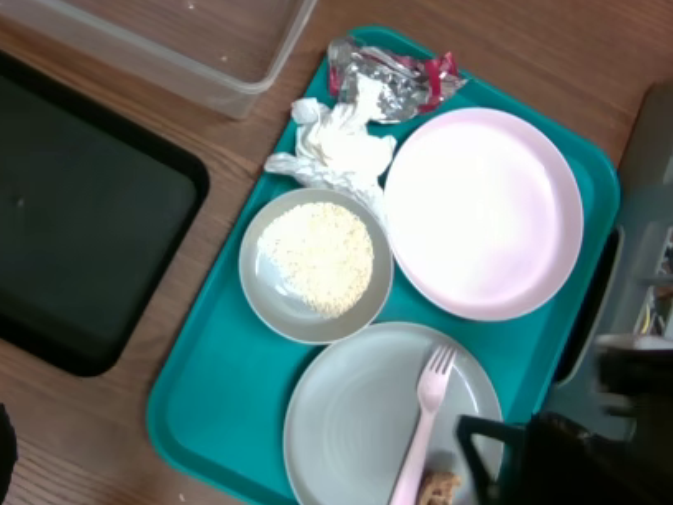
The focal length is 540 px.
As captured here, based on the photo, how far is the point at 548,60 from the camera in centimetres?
54.1

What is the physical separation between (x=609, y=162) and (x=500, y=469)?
0.300 metres

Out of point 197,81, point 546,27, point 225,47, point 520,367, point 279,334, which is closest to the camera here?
point 197,81

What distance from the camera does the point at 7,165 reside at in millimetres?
399

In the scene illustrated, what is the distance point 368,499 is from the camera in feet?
1.480

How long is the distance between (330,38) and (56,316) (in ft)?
1.101

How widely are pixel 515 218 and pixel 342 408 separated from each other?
0.230m

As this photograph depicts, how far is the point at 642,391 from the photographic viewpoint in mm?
272

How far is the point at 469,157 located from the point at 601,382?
0.842 ft

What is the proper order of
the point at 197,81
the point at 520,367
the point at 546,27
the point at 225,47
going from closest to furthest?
the point at 197,81, the point at 225,47, the point at 520,367, the point at 546,27

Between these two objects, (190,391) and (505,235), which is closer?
(190,391)

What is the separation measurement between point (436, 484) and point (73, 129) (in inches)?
16.40

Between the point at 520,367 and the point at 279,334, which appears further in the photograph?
the point at 520,367

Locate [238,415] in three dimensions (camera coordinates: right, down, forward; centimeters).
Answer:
(-8.0, 13.2, 43.2)

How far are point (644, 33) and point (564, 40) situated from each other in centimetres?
9.0

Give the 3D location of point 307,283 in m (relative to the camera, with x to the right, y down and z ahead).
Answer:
(-0.025, 0.025, 0.443)

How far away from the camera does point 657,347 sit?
0.283m

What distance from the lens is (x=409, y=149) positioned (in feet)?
1.547

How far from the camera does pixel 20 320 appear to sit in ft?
1.292

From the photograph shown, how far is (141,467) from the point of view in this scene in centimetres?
41.0

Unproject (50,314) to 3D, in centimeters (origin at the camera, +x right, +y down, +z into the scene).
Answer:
(-22.6, 4.9, 40.0)

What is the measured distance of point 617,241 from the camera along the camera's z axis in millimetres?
506

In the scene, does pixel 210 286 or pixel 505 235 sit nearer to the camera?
pixel 210 286
